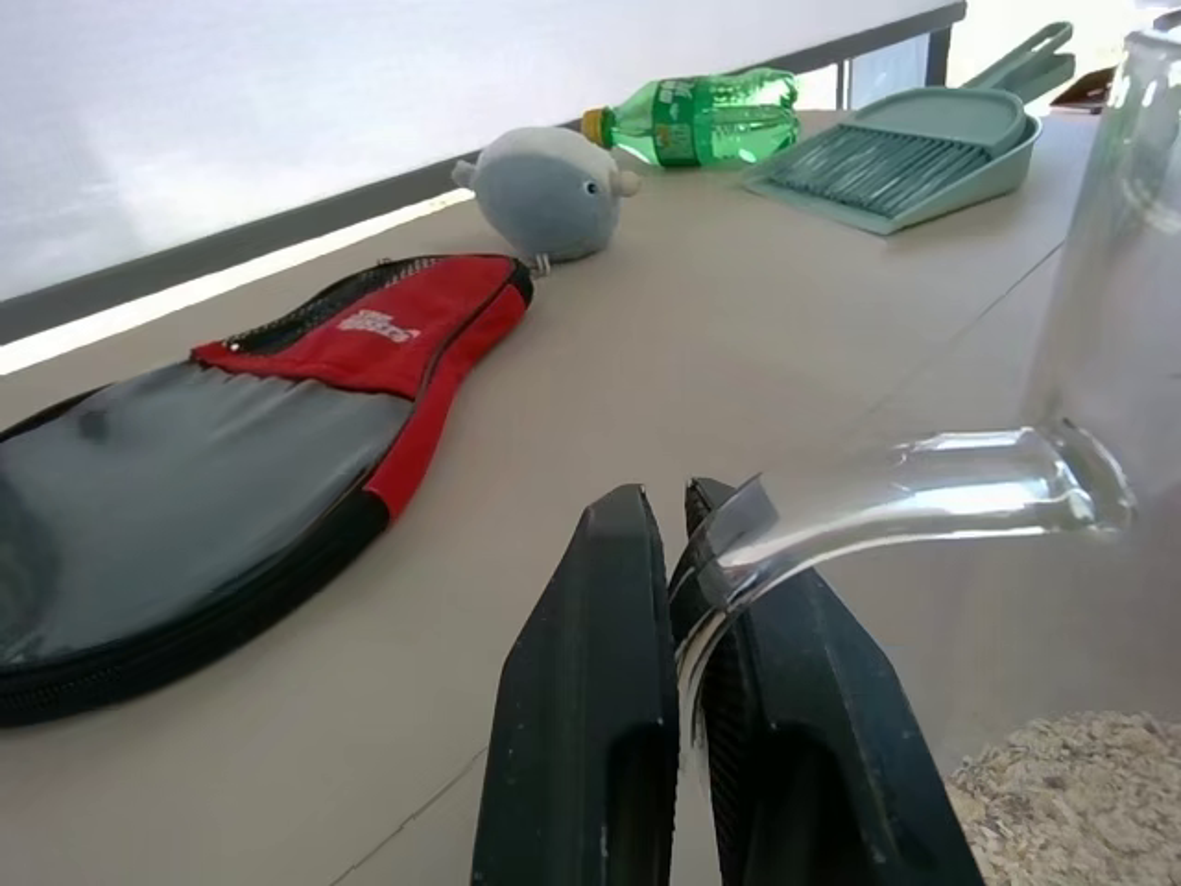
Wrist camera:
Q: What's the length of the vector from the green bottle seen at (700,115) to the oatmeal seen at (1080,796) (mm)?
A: Roughly 506 mm in a straight line.
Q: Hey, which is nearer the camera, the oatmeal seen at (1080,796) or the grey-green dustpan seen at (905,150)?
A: Going with the oatmeal.
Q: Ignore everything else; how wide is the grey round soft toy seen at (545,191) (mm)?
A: Something like 83 mm.
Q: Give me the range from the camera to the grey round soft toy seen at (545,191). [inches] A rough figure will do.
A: Looks like 16 in.
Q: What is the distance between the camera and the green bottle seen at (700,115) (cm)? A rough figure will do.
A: 53 cm, roughly.
